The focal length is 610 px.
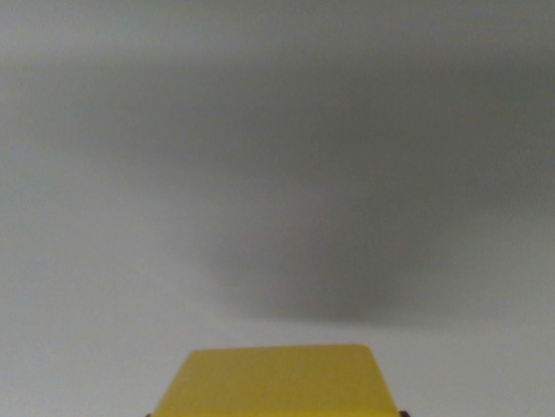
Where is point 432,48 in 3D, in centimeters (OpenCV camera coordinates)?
(4.9, -5.0, 19.5)

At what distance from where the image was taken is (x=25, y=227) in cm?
20.7

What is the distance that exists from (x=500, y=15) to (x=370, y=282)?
9.3 cm

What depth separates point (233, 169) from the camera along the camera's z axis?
202 millimetres

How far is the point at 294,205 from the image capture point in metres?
0.202

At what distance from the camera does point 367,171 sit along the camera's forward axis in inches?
7.88

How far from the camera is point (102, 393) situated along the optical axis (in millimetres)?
211

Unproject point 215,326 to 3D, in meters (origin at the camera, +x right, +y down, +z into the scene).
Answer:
(-0.021, 0.040, 0.207)

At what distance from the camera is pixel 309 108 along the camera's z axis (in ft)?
0.653

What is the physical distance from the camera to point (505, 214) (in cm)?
20.0

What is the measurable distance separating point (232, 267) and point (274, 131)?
0.156ft

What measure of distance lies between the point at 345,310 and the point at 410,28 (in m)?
0.093

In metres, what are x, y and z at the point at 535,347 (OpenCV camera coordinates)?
(0.085, 0.046, 0.203)

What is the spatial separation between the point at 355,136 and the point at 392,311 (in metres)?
0.060

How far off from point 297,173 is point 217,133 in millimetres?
29

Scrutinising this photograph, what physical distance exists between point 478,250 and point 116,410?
133mm

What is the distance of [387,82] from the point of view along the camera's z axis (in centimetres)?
19.7

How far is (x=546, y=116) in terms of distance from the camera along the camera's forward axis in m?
0.196
